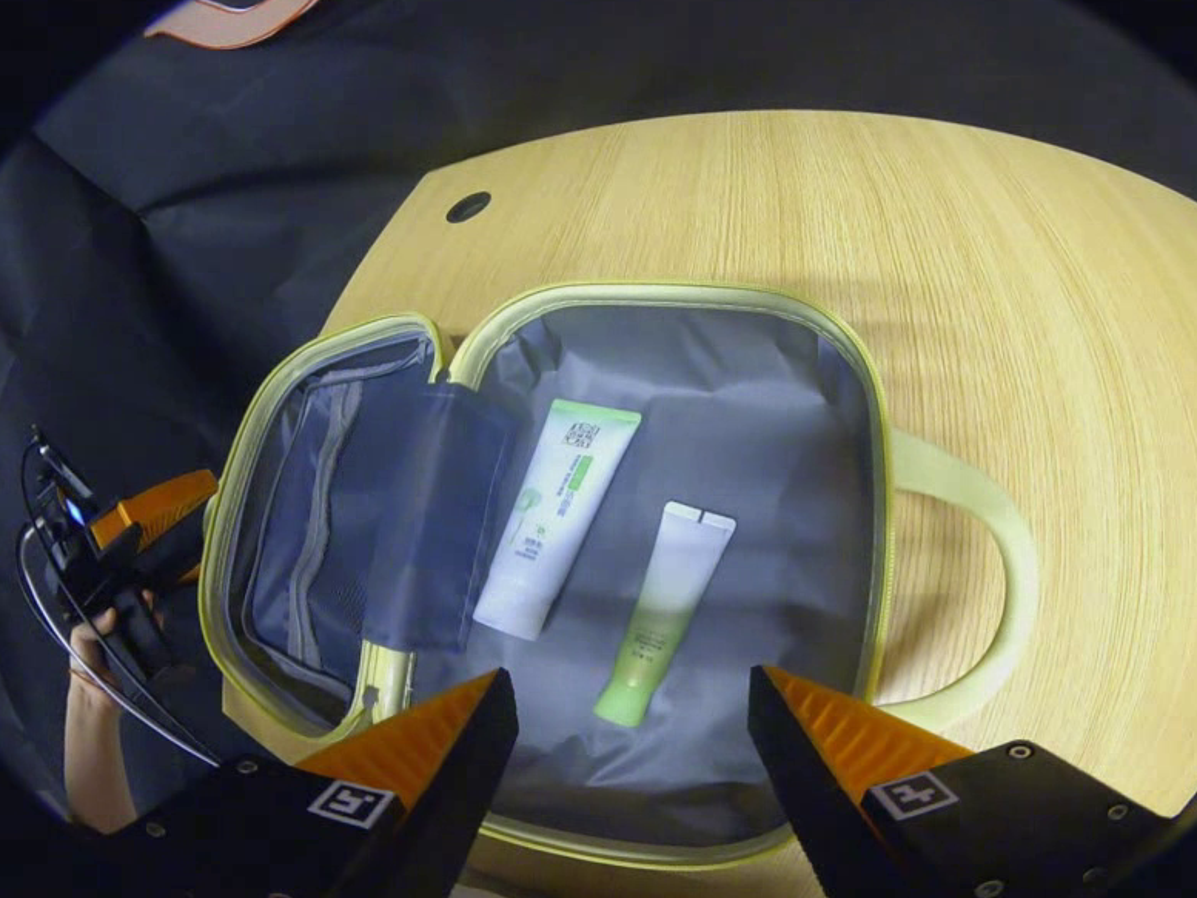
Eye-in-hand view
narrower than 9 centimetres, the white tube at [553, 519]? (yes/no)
Yes.
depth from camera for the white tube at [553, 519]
25.7 centimetres.
